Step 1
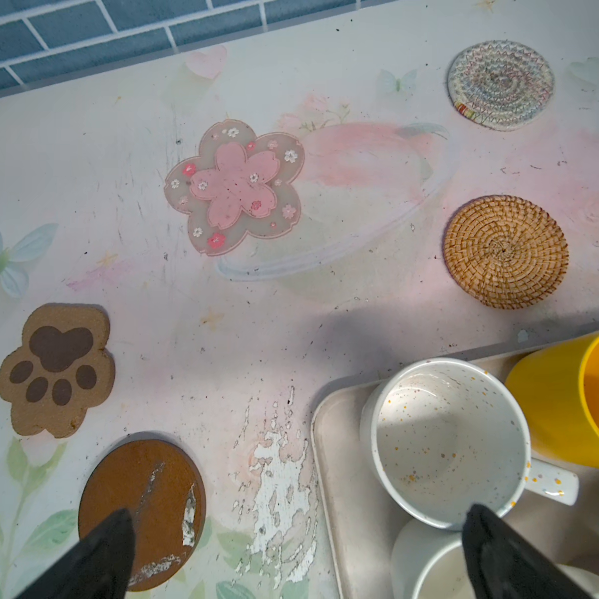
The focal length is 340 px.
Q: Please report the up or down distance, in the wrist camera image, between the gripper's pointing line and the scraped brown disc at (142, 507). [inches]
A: down by 6.9
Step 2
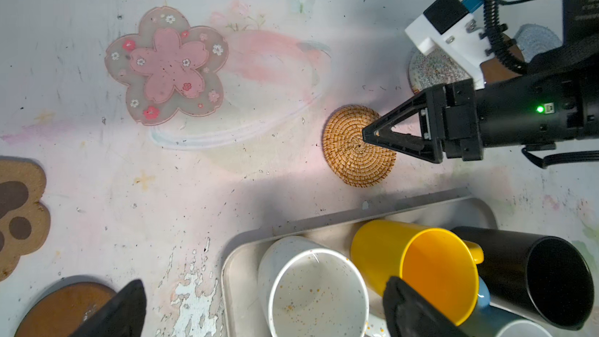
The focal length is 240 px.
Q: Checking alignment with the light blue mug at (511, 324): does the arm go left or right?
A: right
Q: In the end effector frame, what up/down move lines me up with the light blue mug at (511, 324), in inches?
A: down by 5.7
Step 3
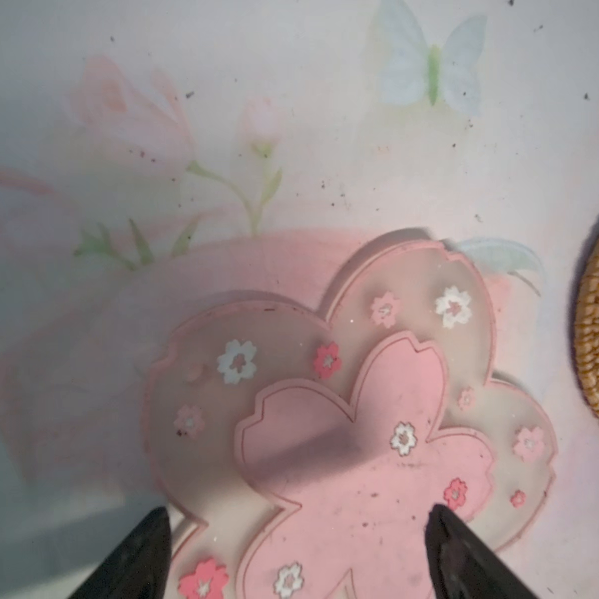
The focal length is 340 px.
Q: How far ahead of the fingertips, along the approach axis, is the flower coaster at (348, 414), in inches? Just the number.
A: 0.8
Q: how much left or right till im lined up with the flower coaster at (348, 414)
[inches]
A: right by 0.6
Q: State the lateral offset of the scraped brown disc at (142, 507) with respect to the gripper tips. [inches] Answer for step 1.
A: left by 5.3
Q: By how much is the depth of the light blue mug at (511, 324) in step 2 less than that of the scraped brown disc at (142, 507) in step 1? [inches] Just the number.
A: 2.8
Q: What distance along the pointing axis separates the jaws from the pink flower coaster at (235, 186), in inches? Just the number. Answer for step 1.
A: 12.5
